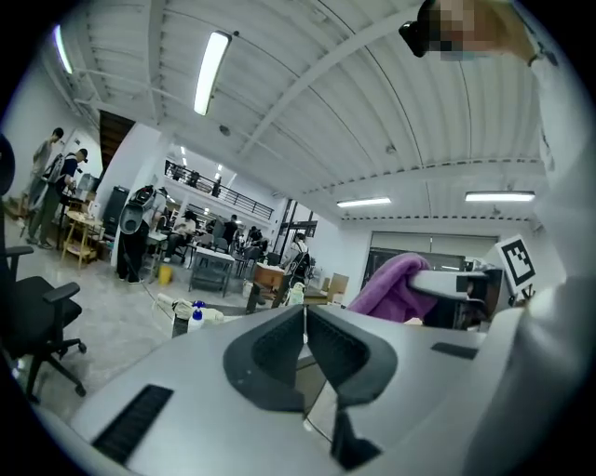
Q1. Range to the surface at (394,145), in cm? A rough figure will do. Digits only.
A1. 151

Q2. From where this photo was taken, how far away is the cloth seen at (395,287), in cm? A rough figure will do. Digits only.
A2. 16

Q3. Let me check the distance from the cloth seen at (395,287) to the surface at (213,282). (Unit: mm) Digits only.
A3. 3163

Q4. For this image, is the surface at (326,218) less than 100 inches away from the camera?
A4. nope

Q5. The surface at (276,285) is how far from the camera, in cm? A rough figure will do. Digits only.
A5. 307

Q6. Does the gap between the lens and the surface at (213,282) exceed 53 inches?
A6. yep

